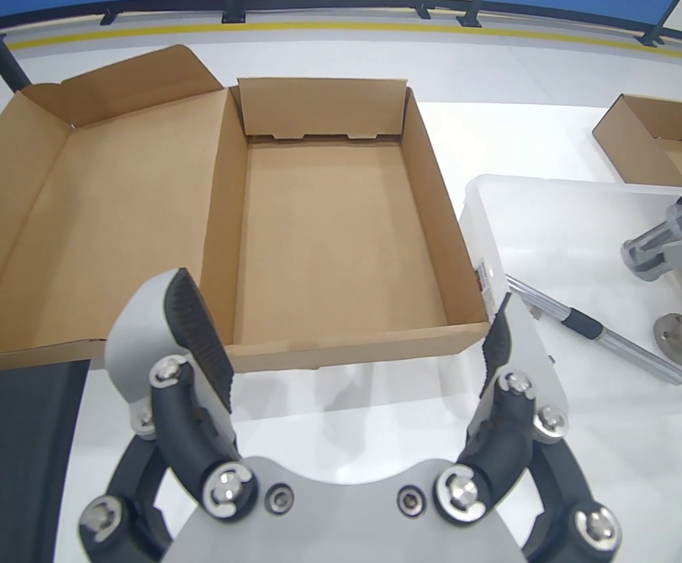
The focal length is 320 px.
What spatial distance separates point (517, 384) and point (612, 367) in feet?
1.03

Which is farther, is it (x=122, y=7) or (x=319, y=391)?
(x=122, y=7)

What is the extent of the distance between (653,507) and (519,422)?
324 mm

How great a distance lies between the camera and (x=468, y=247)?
270mm

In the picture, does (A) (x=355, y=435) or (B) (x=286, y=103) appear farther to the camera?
(B) (x=286, y=103)

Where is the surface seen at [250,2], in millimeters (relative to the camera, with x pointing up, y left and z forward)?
(1366, 444, 1470)

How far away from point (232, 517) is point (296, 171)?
36.5 centimetres

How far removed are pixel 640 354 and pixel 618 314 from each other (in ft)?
0.16

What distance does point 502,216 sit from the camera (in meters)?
0.31

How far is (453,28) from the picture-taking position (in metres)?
1.64

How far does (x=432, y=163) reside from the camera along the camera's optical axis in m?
0.30

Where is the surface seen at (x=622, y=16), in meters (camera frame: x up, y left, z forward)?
(1.514, -1.609, 1.638)

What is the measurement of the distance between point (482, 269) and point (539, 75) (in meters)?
1.75

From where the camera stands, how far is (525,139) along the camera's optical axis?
45.0 centimetres

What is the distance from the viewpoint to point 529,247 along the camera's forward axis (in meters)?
0.35

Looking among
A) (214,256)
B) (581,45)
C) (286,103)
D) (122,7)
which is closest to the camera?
(214,256)

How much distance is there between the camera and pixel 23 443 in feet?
0.75

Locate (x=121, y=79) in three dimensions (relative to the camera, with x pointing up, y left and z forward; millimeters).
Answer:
(221, 240, 323)

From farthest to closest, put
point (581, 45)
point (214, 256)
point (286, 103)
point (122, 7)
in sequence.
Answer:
point (581, 45)
point (122, 7)
point (286, 103)
point (214, 256)

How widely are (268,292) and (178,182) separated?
0.13 m

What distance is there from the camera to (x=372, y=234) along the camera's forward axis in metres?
0.34

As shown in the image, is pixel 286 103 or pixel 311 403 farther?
pixel 286 103

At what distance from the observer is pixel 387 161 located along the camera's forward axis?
39.2 centimetres
